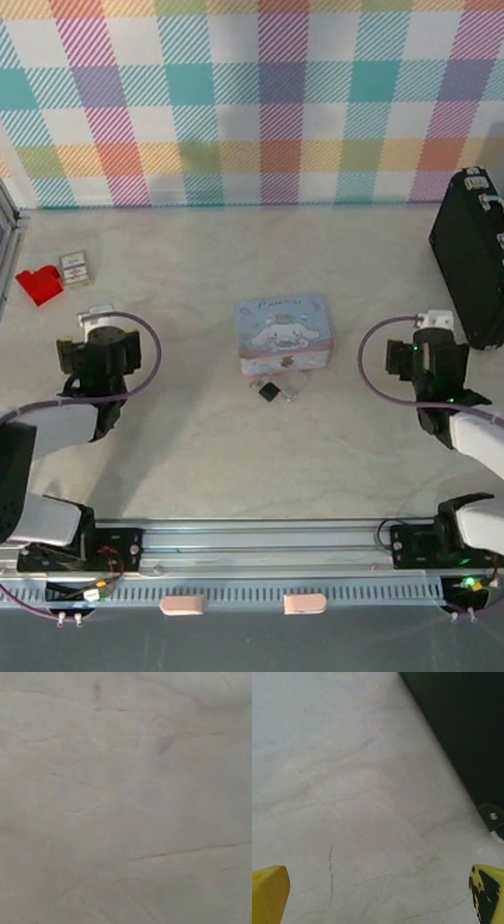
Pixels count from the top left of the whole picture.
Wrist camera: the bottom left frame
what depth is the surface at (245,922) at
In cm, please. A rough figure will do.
approximately 18cm
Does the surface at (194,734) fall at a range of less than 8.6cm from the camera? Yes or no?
no
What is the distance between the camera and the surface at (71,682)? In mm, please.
approximately 229mm
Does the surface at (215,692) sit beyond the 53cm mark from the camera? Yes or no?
no
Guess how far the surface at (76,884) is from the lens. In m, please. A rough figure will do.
approximately 0.18m
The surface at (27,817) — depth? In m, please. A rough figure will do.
approximately 0.19m
